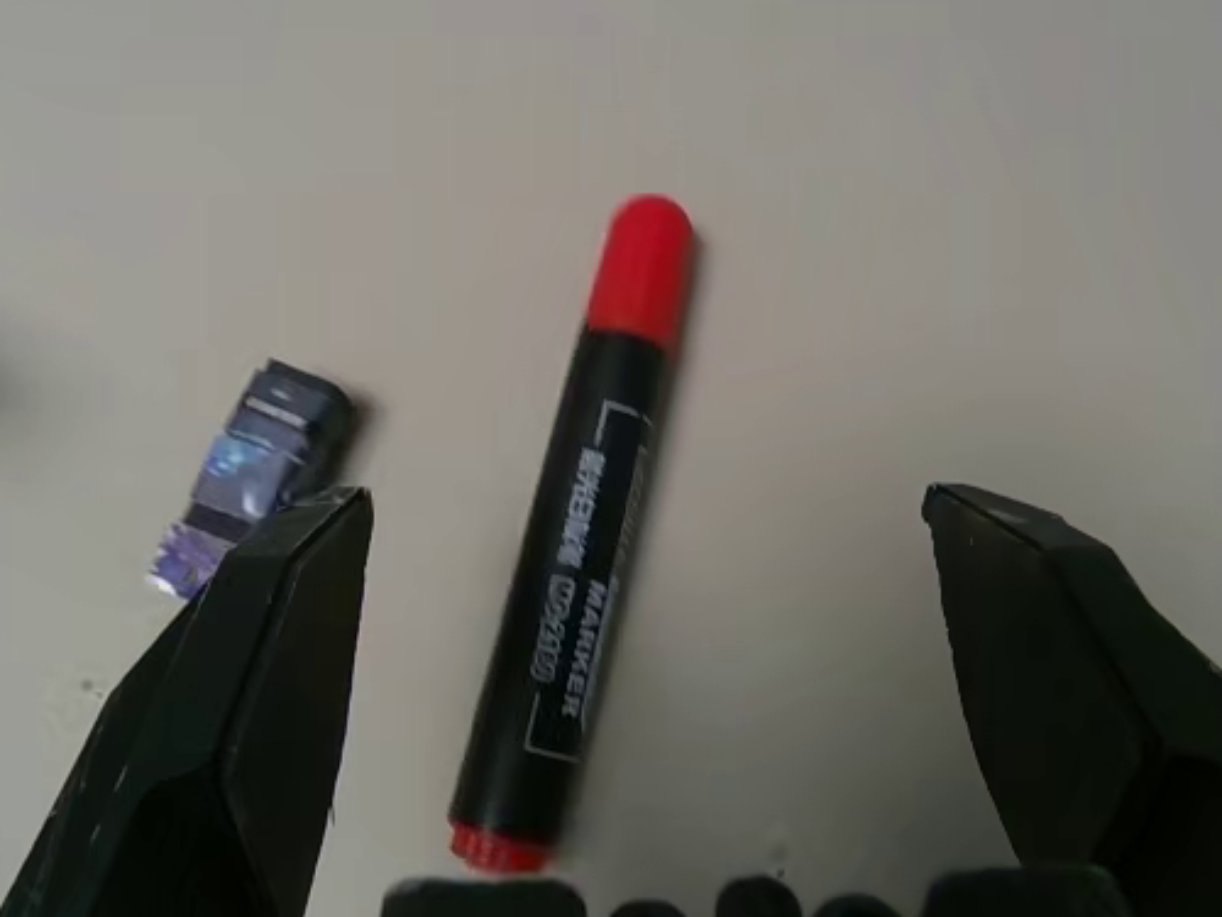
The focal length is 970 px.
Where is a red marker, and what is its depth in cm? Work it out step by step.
Location: (565, 600)
Opposite edges: (528, 522), (630, 549)
Span in pixels = √((630 − 528)² + (549 − 522)²) = 106 px
Physical span ≈ 1.8 cm
Distance = focal length × physical span / span in pixels = 970 × 1.8 / 106 = 16.5 cm
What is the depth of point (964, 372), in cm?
17.8
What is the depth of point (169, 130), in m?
0.206
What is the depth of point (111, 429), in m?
0.185
